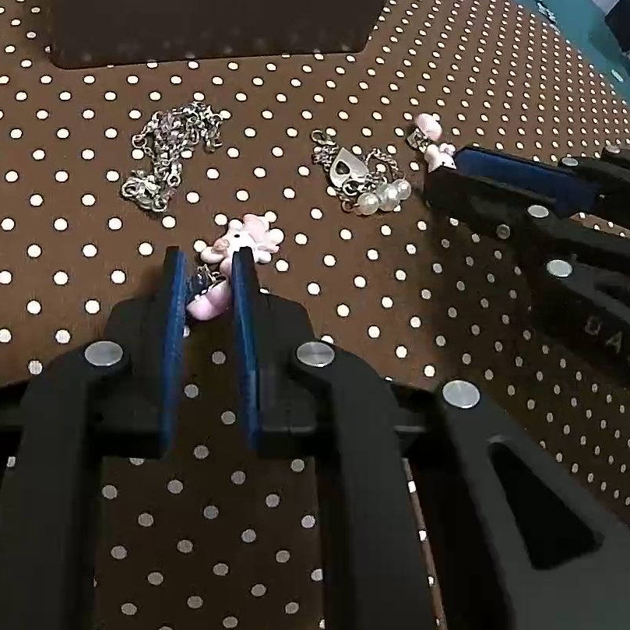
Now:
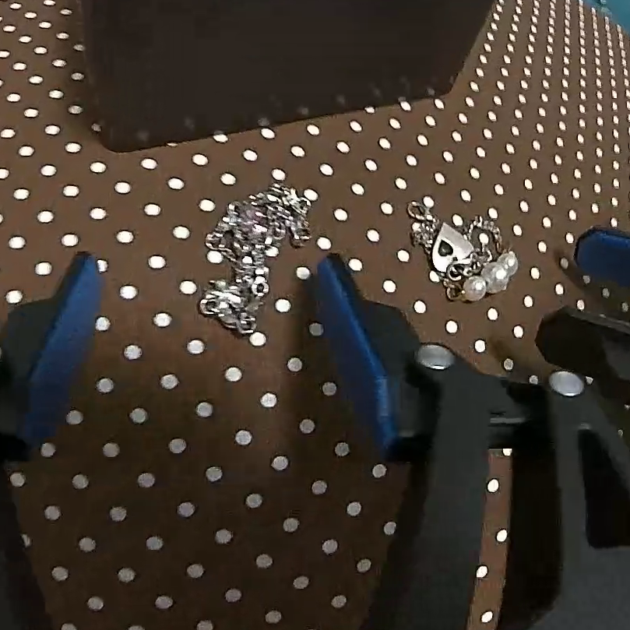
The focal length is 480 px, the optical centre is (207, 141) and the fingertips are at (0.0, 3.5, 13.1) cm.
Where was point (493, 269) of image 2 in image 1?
[386, 189]
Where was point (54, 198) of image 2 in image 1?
[6, 101]
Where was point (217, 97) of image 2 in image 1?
[155, 24]
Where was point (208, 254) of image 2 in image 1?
[132, 151]
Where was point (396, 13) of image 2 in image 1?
out of view
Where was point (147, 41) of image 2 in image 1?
out of view
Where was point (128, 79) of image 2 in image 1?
[79, 2]
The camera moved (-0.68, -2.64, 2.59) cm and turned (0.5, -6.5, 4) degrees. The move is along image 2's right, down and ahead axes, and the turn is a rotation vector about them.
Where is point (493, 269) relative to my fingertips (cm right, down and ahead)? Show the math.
In image 1: (386, 189)
Lens distortion: too large to triangulate
Estimated depth ~ 12.6 cm
Right of the camera ~ 8.9 cm
Down from the camera ~ 4.0 cm
Offset = (right, down, depth) - fingertips = (8.9, 4.0, 12.6) - (0.0, 3.5, 13.1) = (8.9, 0.5, -0.5) cm
Between the fingers? no
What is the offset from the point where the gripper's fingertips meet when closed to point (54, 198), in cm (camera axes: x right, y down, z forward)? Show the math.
In image 1: (6, 101)
Lens distortion: noticeable, but triangulation still works here
With the camera's turn undone = (6, 101) rotated by (-0.5, 6.5, -4) degrees = (65, 118)
Shift in y = 118 - 198 = -80 px
Pixels from centre = 118 - 141 = -23 px
Depth = (focal length * move down - pixels from centre * move ahead) / shift = (480 * (-2.64) - (-23) * 2.59) / (-80) = (-1267.2 - (-59.57)) / (-80) = -1207.63 / (-80) = 15.1 cm
Right of the camera ~ -5.0 cm
Down from the camera ~ 1.9 cm
Offset = (right, down, depth) - fingertips = (-5.0, 1.9, 15.1) - (0.0, 3.5, 13.1) = (-5.0, -1.6, 2.0) cm
Between the fingers? no
